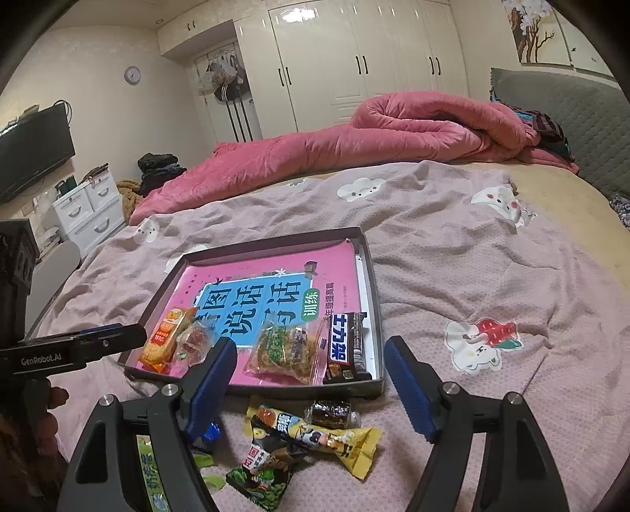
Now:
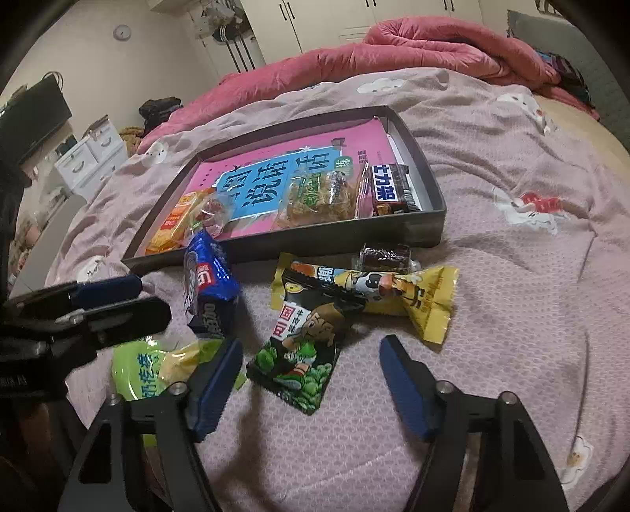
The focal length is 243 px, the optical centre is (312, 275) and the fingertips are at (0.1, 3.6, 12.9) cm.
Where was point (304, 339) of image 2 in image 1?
[265, 469]
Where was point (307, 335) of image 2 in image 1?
[268, 467]
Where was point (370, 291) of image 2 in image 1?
[312, 444]
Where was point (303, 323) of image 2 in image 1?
[264, 461]
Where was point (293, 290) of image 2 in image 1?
[258, 436]
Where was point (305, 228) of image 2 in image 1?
[268, 387]
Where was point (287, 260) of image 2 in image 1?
[256, 402]
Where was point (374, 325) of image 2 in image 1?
[318, 458]
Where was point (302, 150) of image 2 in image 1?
[278, 273]
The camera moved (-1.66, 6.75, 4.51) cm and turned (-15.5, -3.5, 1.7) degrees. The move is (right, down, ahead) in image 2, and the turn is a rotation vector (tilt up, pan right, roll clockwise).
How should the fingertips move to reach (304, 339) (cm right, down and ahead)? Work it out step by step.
Match in image 1: (265, 469)
Lens distortion: too large to triangulate
Estimated depth: about 11.9 cm
Right of the camera = (x - centre x) * depth / focal length = (304 - 312) * 11.9 / 243 = -0.4 cm
Down from the camera = (y - centre y) * depth / focal length = (339 - 275) * 11.9 / 243 = 3.1 cm
Offset = (right, down, depth) - fingertips = (-0.4, 3.1, 11.9) - (0.1, 3.6, 12.9) = (-0.5, -0.5, -1.0) cm
Between the fingers? yes
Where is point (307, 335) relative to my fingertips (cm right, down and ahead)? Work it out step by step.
Match in image 1: (268, 467)
Lens distortion: too large to triangulate
Estimated depth: about 11.9 cm
Right of the camera = (x - centre x) * depth / focal length = (307 - 312) * 11.9 / 243 = -0.2 cm
Down from the camera = (y - centre y) * depth / focal length = (335 - 275) * 11.9 / 243 = 2.9 cm
Offset = (right, down, depth) - fingertips = (-0.2, 2.9, 11.9) - (0.1, 3.6, 12.9) = (-0.3, -0.7, -1.0) cm
Between the fingers? yes
